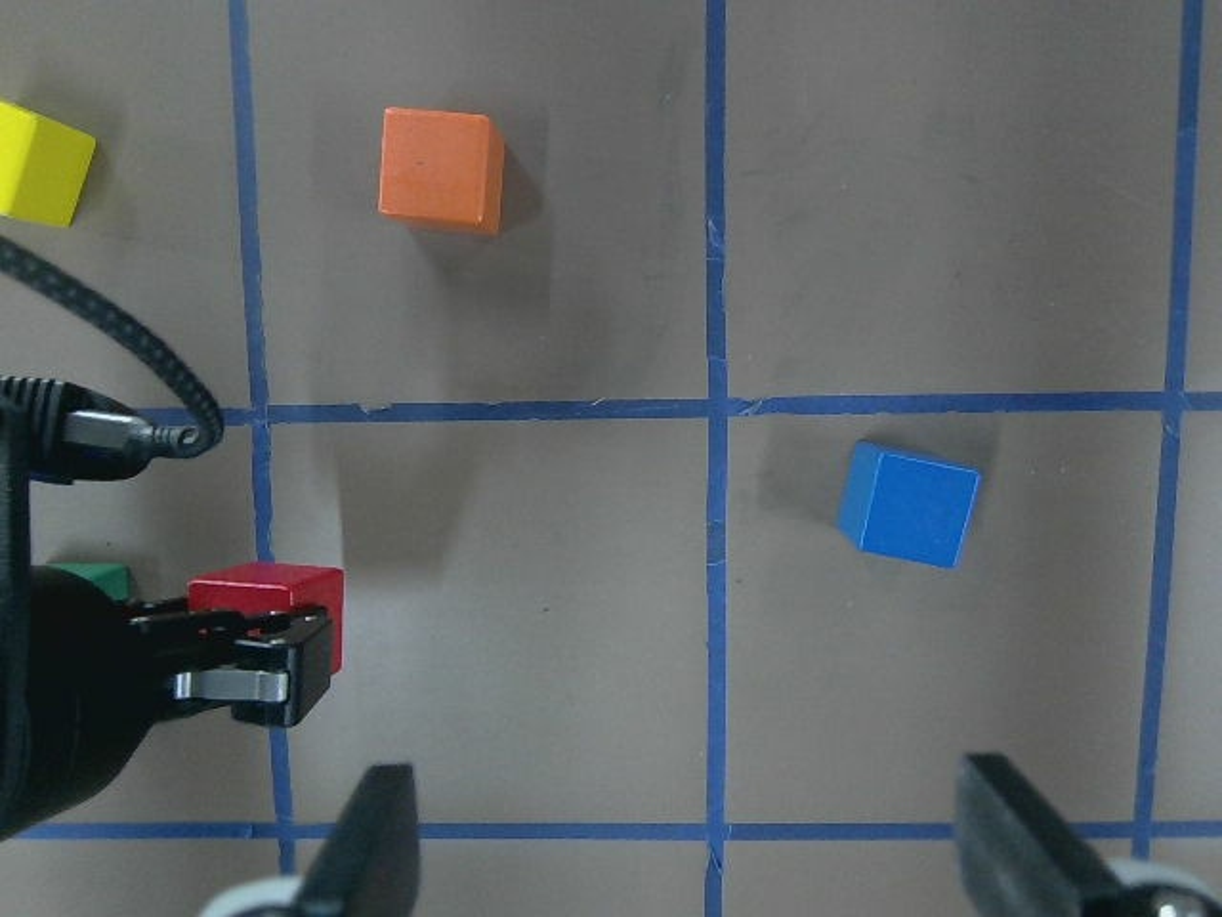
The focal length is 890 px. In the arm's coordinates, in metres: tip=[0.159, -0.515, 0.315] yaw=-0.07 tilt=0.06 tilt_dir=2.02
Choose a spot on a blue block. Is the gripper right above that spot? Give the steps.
Blue block: pixel (905, 507)
Spot straight below the gripper: (656, 529)
Offset right in the image ≈ 0.118 m
Offset up in the image ≈ 0.016 m
Image right, in the arm's axes = (cos(yaw), sin(yaw)) = (cos(-0.07), sin(-0.07)) = (0.998, -0.070)
Image up, in the arm's axes = (-sin(yaw), cos(yaw)) = (0.070, 0.998)
Move = offset right × image right + offset up × image up = 0.118 × (0.998, -0.070) + 0.016 × (0.070, 0.998) = (0.119, 0.008) m
Target = tip + move = (0.159, -0.515) + (0.119, 0.008) = (0.278, -0.507) m
Distance to move = √(0.119² + 0.008²) = 0.119 m
Lined up (within 0.02 m)? 0.119 ≥ 0.02, so no
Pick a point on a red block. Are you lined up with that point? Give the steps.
Red block: pixel (252, 587)
Spot straight below the gripper: (656, 529)
Offset right in the image ≈ -0.166 m
Offset up in the image ≈ -0.003 m
Image right, in the arm's axes = (cos(yaw), sin(yaw)) = (cos(-0.07), sin(-0.07)) = (0.998, -0.070)
Image up, in the arm's axes = (-sin(yaw), cos(yaw)) = (0.070, 0.998)
Move = offset right × image right + offset up × image up = -0.166 × (0.998, -0.070) + (-0.003) × (0.070, 0.998) = (-0.166, 0.009) m
Target = tip + move = (0.159, -0.515) + (-0.166, 0.009) = (-0.007, -0.506) m
Distance to move = √((-0.166)² + 0.009²) = 0.166 m
Lined up (within 0.02 m)? 0.166 ≥ 0.02, so no
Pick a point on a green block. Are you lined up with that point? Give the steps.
Green block: pixel (111, 574)
Spot straight below the gripper: (656, 529)
Offset right in the image ≈ -0.295 m
Offset up in the image ≈ -0.016 m
Image right, in the arm's axes = (cos(yaw), sin(yaw)) = (cos(-0.07), sin(-0.07)) = (0.998, -0.070)
Image up, in the arm's axes = (-sin(yaw), cos(yaw)) = (0.070, 0.998)
Move = offset right × image right + offset up × image up = -0.295 × (0.998, -0.070) + (-0.016) × (0.070, 0.998) = (-0.296, 0.005) m
Target = tip + move = (0.159, -0.515) + (-0.296, 0.005) = (-0.137, -0.510) m
Distance to move = √((-0.296)² + 0.005²) = 0.296 m
Lined up (within 0.02 m)? 0.296 ≥ 0.02, so no
